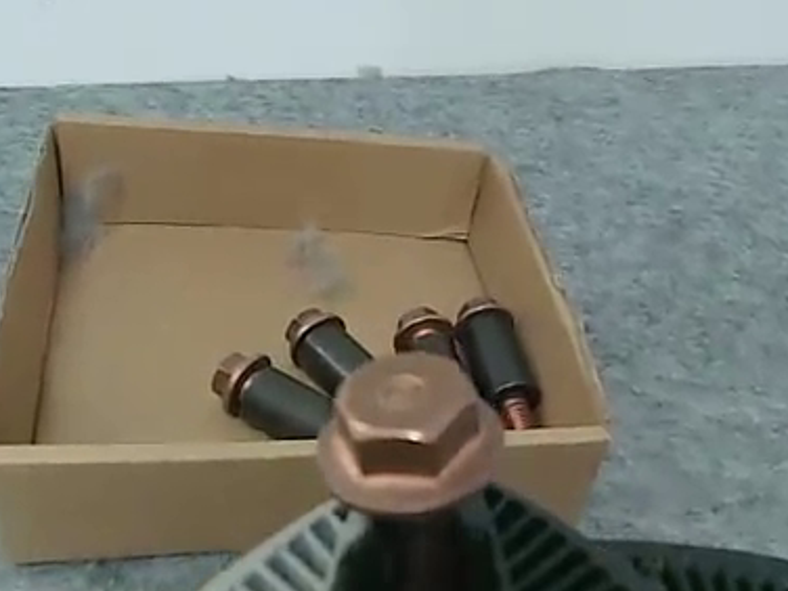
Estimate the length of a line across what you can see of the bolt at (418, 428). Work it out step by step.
True size ≈ 2.1 cm
Opposite edges: (328, 483), (477, 394)
Size in the image = sqrt((477 - 328)^2 + (483 - 394)^2) = 174 px
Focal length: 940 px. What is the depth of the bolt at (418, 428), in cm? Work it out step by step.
Distance from the camera = focal length * true size / size in the image = 940 * 2.1 / 174 = 11.3 cm
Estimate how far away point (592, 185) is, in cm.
45.2
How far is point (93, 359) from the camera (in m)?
0.32
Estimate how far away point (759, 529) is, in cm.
31.1
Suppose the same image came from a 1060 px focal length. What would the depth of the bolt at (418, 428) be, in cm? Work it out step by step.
Distance from the camera = focal length * true size / size in the image = 1060 * 2.1 / 174 = 12.8 cm
